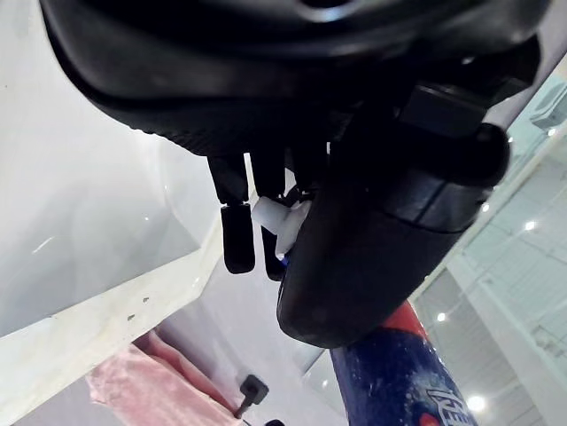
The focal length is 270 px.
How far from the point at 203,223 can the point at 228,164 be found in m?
0.451

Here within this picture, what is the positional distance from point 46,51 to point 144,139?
17.3 cm

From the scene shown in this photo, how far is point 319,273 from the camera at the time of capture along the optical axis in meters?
0.066

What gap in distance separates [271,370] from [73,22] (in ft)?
2.368

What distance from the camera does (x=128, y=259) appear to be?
1.251ft

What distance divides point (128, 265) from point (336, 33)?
16.99 inches

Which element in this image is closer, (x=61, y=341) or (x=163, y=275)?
(x=61, y=341)

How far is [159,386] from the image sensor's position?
0.686m

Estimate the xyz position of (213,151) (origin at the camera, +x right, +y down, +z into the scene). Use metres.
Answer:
(-0.026, -0.023, 0.085)

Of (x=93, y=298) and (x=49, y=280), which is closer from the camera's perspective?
(x=49, y=280)

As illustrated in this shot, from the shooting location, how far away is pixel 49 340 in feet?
1.079

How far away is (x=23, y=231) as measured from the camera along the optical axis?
286mm

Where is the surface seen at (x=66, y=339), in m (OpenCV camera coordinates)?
(-0.305, 0.153, 0.357)

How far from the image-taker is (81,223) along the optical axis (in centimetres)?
34.5

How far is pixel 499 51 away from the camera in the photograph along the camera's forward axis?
0.148 feet

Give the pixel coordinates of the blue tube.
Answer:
(403, 382)

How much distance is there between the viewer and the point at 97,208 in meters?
0.373

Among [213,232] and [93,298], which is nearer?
[93,298]
